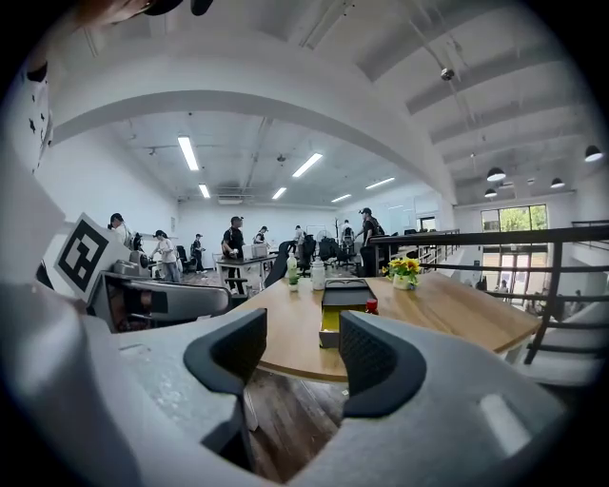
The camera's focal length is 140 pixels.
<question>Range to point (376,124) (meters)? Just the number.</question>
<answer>1.397</answer>
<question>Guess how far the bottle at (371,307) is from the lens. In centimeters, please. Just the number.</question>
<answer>37.8</answer>
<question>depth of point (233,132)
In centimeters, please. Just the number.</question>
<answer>240.2</answer>
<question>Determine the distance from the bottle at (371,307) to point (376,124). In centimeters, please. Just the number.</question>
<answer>209.1</answer>
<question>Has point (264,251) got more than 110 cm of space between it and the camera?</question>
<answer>Yep.</answer>
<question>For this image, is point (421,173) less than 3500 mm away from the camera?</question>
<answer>Yep.</answer>
